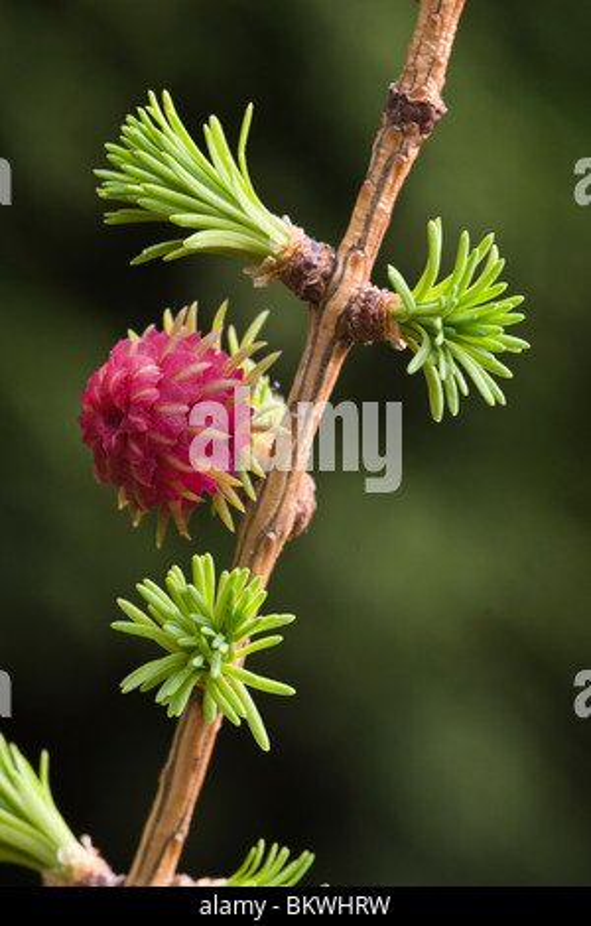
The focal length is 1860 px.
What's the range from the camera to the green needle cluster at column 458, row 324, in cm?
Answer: about 13.1 centimetres
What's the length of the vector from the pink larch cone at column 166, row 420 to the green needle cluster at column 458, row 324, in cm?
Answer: about 2.2 centimetres
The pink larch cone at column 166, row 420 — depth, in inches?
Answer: about 5.0 inches
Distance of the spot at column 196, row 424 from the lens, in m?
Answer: about 0.128 metres
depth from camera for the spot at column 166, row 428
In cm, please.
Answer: about 12.8 centimetres
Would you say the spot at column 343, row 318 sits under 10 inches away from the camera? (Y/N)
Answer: Y
